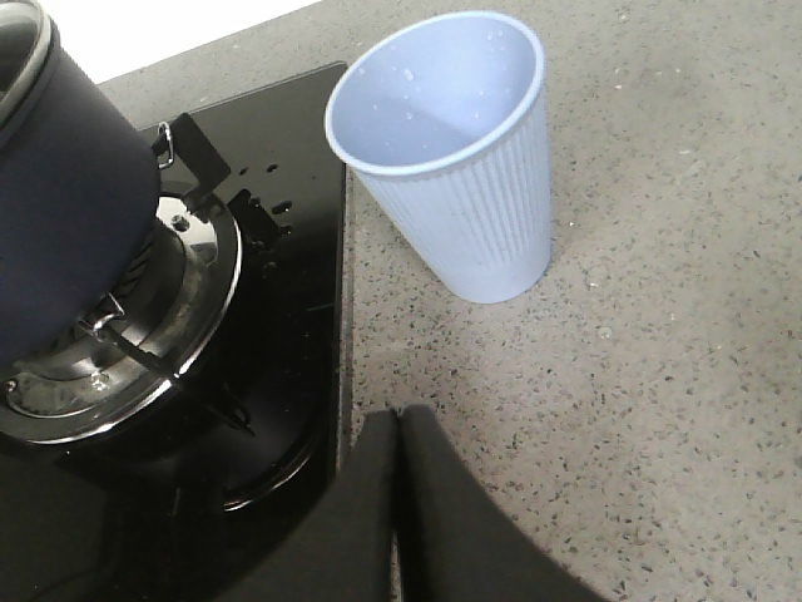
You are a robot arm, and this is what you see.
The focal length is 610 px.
If something is placed just left of the lid in the picture, is it on the side of the lid that faces the cup?
=> No.
Scanning sideways across the image, starting from which edge, right or left, would the pot at pixel (79, 172) turn up later?
=> Right.
Tapping the cup on its left side as the camera sees it: will that move the cup away from the lid?
=> Yes.
Does a band rising from the image's bottom edge touch the lid before it touches the cup?
=> No.
